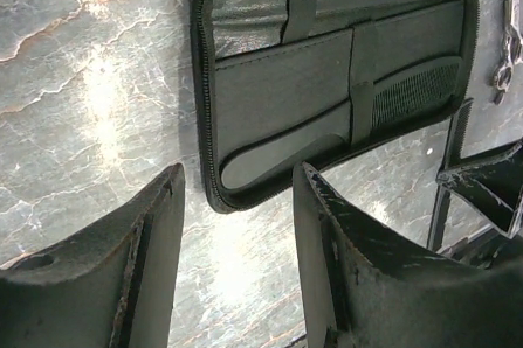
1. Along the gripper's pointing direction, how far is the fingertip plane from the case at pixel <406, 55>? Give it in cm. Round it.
14 cm
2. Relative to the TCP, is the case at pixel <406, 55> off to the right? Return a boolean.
True
